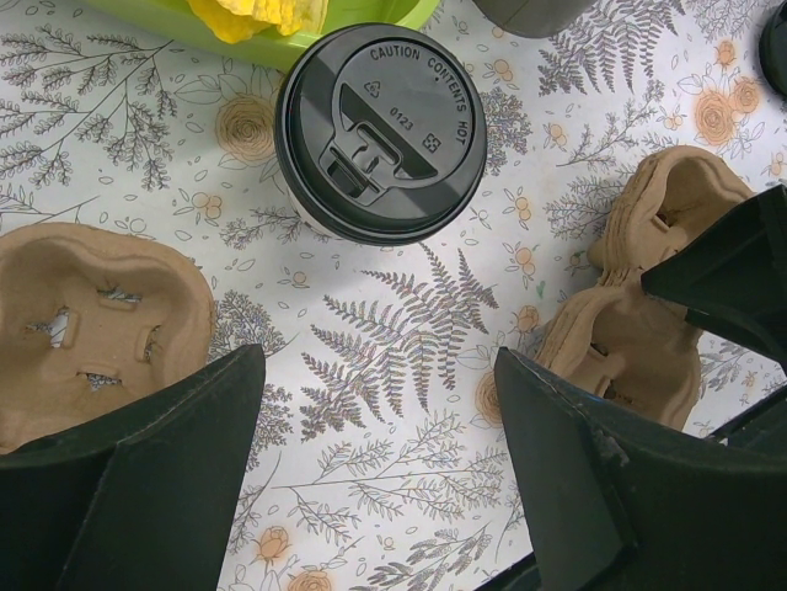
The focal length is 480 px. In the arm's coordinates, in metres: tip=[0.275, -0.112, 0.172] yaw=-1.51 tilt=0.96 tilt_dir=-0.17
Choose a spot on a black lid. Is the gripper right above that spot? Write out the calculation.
Black lid: pixel (381, 128)
Going straight down, the gripper lands at: (306, 340)
Offset right in the image ≈ 0.010 m
Offset up in the image ≈ 0.087 m
Image right, in the arm's axes = (cos(yaw), sin(yaw)) = (cos(-1.51), sin(-1.51)) = (0.061, -0.998)
Image up, in the arm's axes = (-sin(yaw), cos(yaw)) = (0.998, 0.061)
Move = offset right × image right + offset up × image up = 0.010 × (0.061, -0.998) + 0.087 × (0.998, 0.061) = (0.087, -0.005) m
Target = tip + move = (0.275, -0.112) + (0.087, -0.005) = (0.362, -0.117) m
Length of the move = √(0.087² + (-0.005)²) = 0.087 m
Lined up (within 0.02 m)? 0.087 ≥ 0.02, so no
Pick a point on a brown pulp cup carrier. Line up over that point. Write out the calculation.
Brown pulp cup carrier: pixel (145, 341)
Going straight down, the gripper lands at: (306, 340)
Offset right in the image ≈ -0.089 m
Offset up in the image ≈ 0.000 m
Image right, in the arm's axes = (cos(yaw), sin(yaw)) = (cos(-1.51), sin(-1.51)) = (0.061, -0.998)
Image up, in the arm's axes = (-sin(yaw), cos(yaw)) = (0.998, 0.061)
Move = offset right × image right + offset up × image up = -0.089 × (0.061, -0.998) + 0.000 × (0.998, 0.061) = (-0.005, 0.089) m
Target = tip + move = (0.275, -0.112) + (-0.005, 0.089) = (0.270, -0.023) m
Length of the move = √((-0.005)² + 0.089²) = 0.089 m
Lined up before moving (within 0.02 m)? 0.089 ≥ 0.02, so no
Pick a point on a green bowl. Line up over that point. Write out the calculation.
Green bowl: pixel (170, 19)
Going straight down, the gripper lands at: (306, 340)
Offset right in the image ≈ -0.074 m
Offset up in the image ≈ 0.149 m
Image right, in the arm's axes = (cos(yaw), sin(yaw)) = (cos(-1.51), sin(-1.51)) = (0.061, -0.998)
Image up, in the arm's axes = (-sin(yaw), cos(yaw)) = (0.998, 0.061)
Move = offset right × image right + offset up × image up = -0.074 × (0.061, -0.998) + 0.149 × (0.998, 0.061) = (0.144, 0.083) m
Target = tip + move = (0.275, -0.112) + (0.144, 0.083) = (0.419, -0.029) m
Length of the move = √(0.144² + 0.083²) = 0.166 m
Lined up before moving (within 0.02 m)? 0.166 ≥ 0.02, so no
